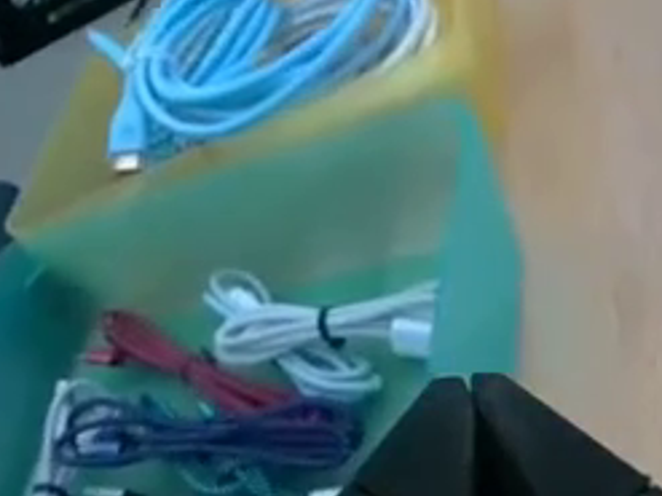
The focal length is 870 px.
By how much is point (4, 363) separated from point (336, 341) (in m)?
0.169

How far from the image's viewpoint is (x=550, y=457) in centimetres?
7.8

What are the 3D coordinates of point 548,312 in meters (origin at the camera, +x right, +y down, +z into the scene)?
(0.079, 0.023, 0.309)

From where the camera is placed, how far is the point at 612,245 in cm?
31.3

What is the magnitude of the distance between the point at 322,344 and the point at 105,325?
0.144 metres

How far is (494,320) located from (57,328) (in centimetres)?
24.0

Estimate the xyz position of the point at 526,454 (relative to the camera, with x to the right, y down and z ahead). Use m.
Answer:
(0.018, 0.019, 0.079)

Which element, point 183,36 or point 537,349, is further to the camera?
point 183,36

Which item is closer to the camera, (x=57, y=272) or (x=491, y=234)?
(x=491, y=234)

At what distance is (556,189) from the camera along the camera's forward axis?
0.350 metres

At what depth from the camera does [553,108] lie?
0.385 metres

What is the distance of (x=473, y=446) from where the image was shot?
81mm

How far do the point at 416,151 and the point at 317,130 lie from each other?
0.138 ft

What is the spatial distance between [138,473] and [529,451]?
299 mm

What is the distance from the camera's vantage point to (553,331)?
30.3cm

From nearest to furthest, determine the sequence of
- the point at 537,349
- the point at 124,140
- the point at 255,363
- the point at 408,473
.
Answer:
the point at 408,473 < the point at 537,349 < the point at 255,363 < the point at 124,140

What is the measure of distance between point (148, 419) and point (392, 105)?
0.525 feet

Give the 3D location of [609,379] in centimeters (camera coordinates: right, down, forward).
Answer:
(9.1, 4.3, 27.7)

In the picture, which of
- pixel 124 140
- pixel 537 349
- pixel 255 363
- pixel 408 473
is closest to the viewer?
pixel 408 473

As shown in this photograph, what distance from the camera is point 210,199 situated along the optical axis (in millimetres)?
397

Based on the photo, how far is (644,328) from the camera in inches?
11.13

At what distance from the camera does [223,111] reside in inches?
15.39
